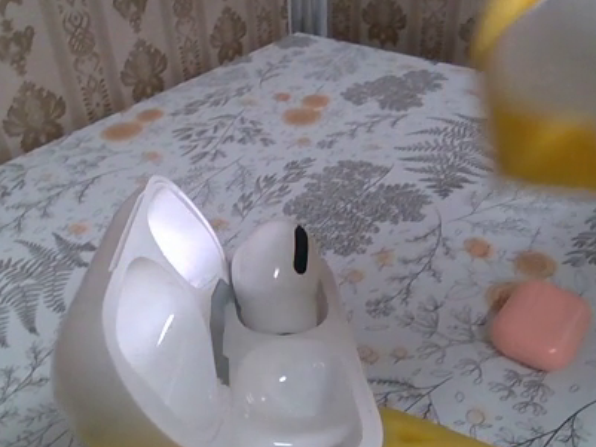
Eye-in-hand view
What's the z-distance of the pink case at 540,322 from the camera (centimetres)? about 32.4 centimeters
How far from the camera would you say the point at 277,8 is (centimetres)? about 80.0 centimeters
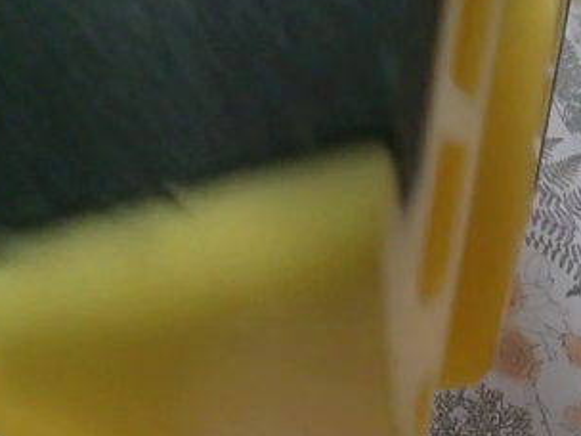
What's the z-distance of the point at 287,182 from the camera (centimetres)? about 3.3 centimeters
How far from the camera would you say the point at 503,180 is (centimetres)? about 10.1 centimeters
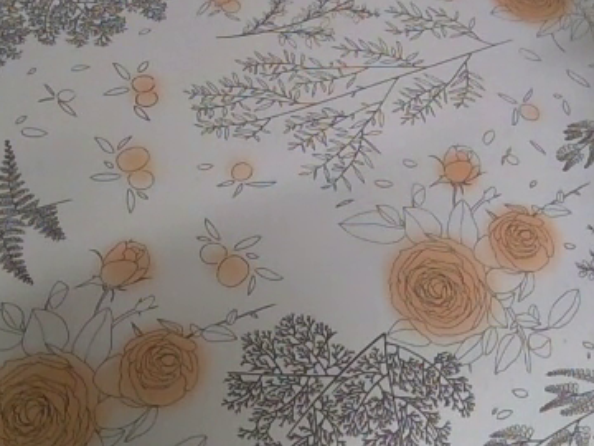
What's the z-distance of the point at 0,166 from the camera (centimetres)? about 24.7 centimeters
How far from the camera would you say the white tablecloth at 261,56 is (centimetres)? about 28.4 centimeters
